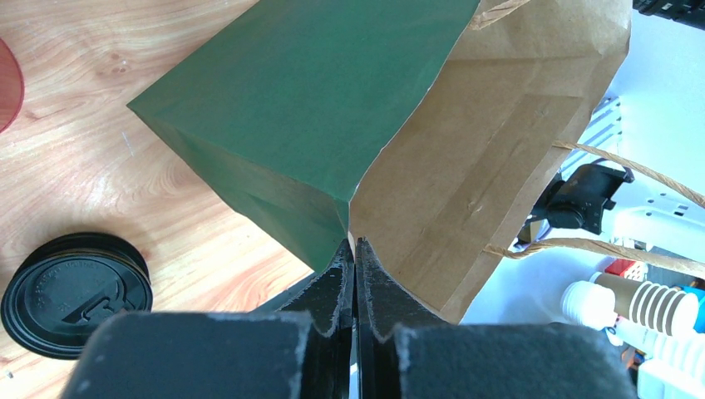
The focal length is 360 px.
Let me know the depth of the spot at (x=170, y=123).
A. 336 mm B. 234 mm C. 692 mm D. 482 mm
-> B. 234 mm
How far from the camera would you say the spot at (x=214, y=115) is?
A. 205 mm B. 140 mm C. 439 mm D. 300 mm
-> A. 205 mm
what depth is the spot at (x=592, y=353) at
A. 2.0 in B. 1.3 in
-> B. 1.3 in
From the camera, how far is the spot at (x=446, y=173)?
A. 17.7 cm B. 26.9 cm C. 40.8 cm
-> B. 26.9 cm
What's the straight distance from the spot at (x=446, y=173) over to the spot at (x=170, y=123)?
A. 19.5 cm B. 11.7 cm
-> A. 19.5 cm
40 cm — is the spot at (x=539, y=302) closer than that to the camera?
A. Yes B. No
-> B. No
